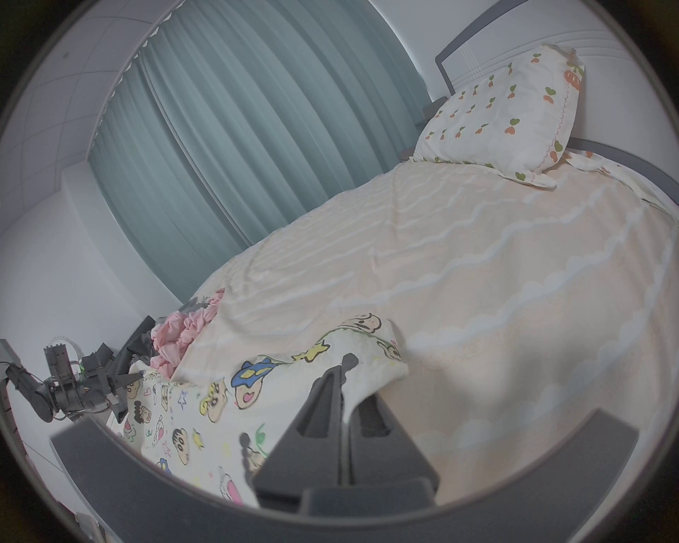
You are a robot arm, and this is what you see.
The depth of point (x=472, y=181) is 29.8 cm.
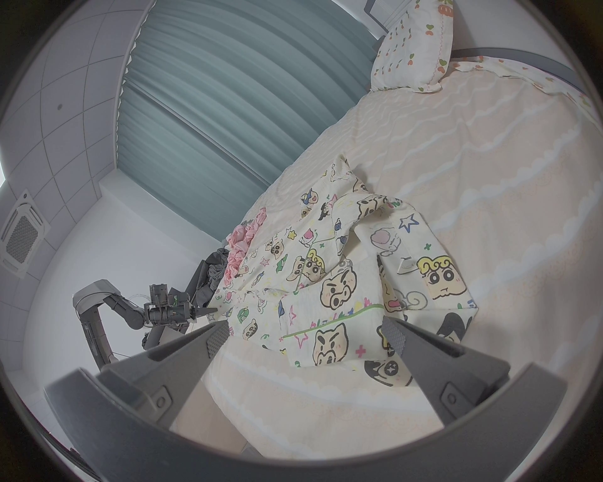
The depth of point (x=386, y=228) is 18.0 cm.
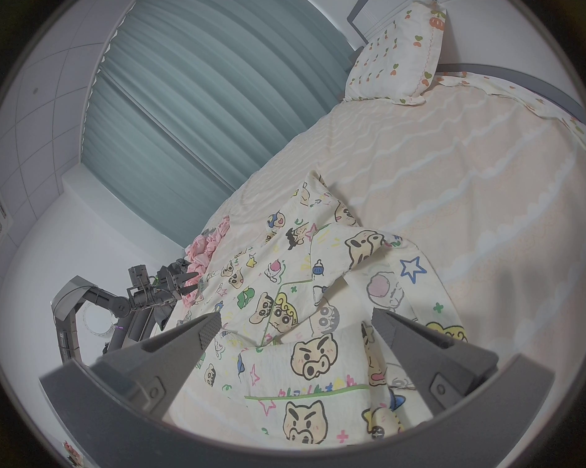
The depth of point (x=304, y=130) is 121.6 cm.
